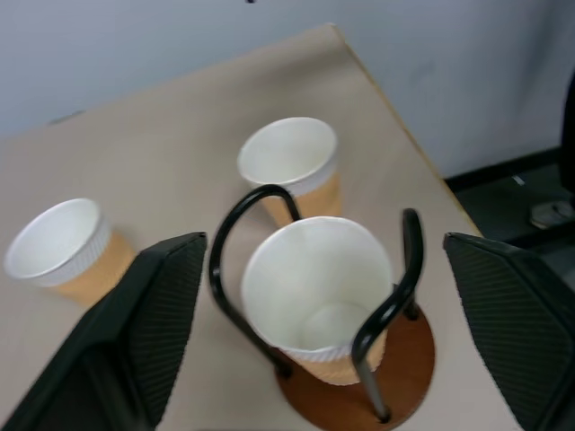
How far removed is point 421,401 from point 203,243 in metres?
0.180

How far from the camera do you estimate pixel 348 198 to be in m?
0.325

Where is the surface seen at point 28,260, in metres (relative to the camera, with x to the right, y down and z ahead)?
(-0.192, 0.033, 0.260)

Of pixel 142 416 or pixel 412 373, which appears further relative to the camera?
pixel 412 373

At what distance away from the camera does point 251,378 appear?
0.245m

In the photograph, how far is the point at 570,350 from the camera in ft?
0.189

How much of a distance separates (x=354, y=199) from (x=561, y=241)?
0.852 metres

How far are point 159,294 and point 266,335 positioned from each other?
110 millimetres

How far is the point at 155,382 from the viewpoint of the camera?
0.225 ft

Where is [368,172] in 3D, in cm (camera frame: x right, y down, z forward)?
(7.7, -4.2, 33.9)

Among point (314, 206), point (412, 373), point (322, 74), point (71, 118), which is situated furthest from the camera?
point (71, 118)

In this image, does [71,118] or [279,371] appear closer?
[279,371]

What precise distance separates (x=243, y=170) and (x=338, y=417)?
17.2cm

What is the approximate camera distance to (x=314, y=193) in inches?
10.12

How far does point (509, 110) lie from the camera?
3.094 ft

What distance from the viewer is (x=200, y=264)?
0.098 metres

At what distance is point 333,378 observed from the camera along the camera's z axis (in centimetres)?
20.4

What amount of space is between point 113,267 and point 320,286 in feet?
0.551

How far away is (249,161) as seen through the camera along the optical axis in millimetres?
270

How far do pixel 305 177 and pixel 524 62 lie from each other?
88.3 centimetres

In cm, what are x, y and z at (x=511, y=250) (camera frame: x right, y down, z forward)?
(4.9, 0.8, 7.7)

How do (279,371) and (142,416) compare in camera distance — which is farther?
(279,371)

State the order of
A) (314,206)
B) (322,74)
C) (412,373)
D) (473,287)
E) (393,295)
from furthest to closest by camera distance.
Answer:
(322,74) → (314,206) → (412,373) → (393,295) → (473,287)
